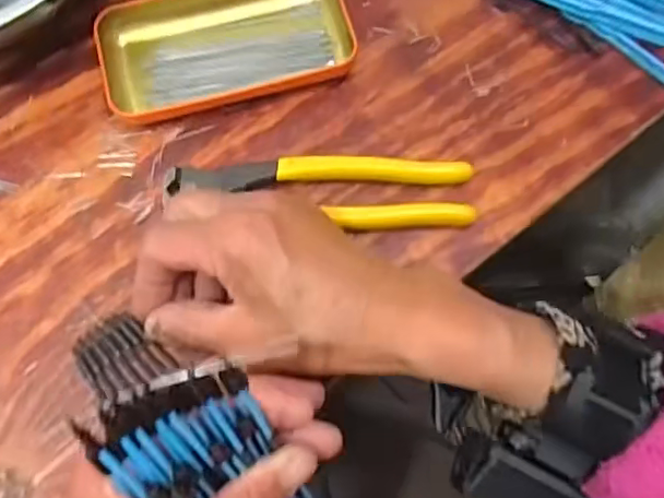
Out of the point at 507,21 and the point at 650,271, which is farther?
the point at 650,271

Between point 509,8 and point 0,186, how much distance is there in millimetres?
326

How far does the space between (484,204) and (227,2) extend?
20.0 cm

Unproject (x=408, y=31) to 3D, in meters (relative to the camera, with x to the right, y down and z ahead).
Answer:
(0.048, -0.135, 0.392)

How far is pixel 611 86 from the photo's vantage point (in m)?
0.380

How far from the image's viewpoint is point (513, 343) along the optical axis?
0.849 feet

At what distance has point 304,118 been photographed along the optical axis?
0.374 meters

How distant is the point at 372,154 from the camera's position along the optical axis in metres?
0.365

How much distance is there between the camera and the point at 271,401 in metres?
0.246

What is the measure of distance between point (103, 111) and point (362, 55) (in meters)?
0.159

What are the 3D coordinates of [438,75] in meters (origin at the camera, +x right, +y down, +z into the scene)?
(0.064, -0.105, 0.383)

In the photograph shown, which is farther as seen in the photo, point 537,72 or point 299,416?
point 537,72

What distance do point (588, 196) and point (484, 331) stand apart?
798 millimetres

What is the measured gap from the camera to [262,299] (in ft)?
0.882

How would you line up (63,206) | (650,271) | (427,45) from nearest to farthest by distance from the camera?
(63,206), (427,45), (650,271)

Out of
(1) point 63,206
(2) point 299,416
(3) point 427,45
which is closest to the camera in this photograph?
(2) point 299,416

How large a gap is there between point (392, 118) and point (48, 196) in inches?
7.90

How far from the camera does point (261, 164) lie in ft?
1.175

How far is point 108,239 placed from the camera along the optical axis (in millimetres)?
347

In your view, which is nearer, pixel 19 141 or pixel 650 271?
pixel 19 141

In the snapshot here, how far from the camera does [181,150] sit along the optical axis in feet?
1.199

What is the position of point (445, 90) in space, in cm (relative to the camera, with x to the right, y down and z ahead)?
(6.8, -9.5, 38.0)

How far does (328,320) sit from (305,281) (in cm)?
1.9
